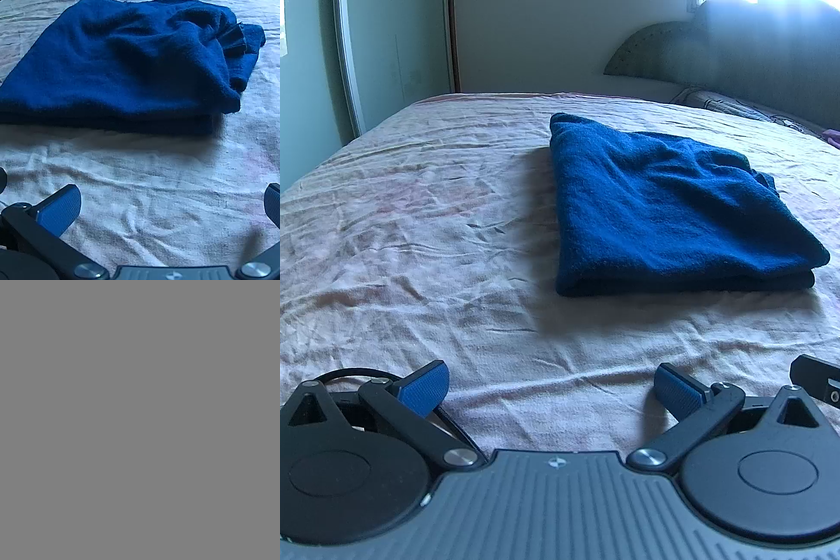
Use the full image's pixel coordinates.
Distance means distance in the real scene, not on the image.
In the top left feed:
<question>Say how far pixel (47, 6) is from pixel (71, 229).</question>
<answer>48.1 centimeters</answer>
<question>Estimate the true distance between pixel (236, 200) and pixel (40, 276).</question>
<answer>12.7 centimeters</answer>
<question>Note to self: check how much farther pixel (257, 6) is from the camera than pixel (40, 276).</question>
<answer>34.0 centimeters</answer>
<question>Determine the distance from pixel (257, 6) to pixel (5, 274).</question>
<answer>47.6 centimeters</answer>
